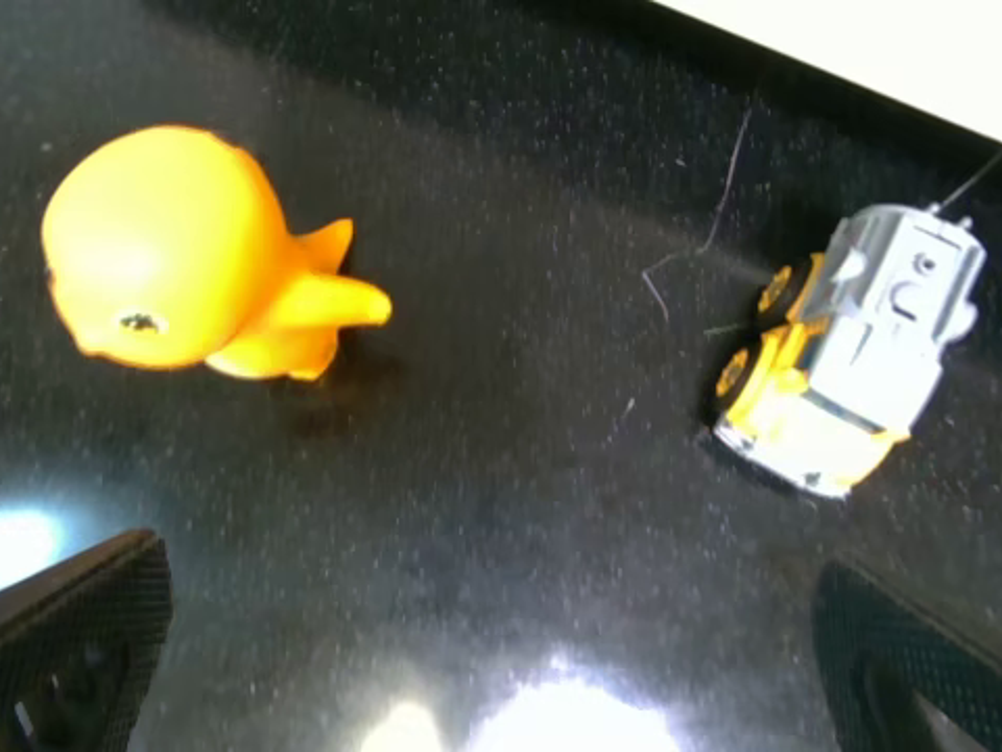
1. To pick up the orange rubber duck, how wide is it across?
Something like 6.3cm.
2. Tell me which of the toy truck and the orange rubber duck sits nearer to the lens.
I'd say the orange rubber duck.
